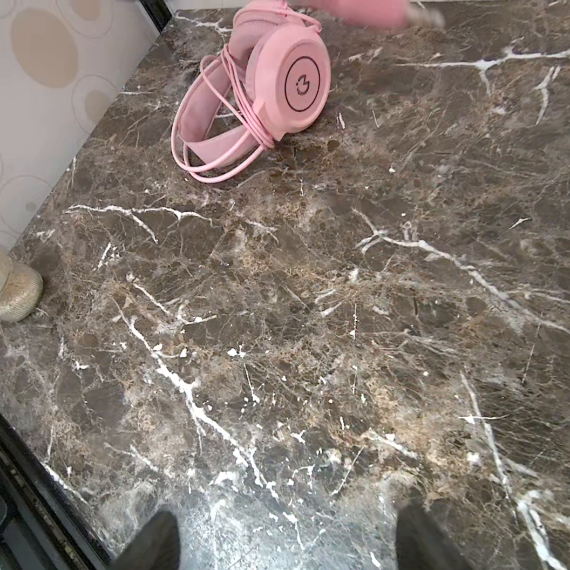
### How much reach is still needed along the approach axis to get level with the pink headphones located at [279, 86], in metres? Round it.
0.40 m

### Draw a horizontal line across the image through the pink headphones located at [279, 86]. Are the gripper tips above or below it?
below

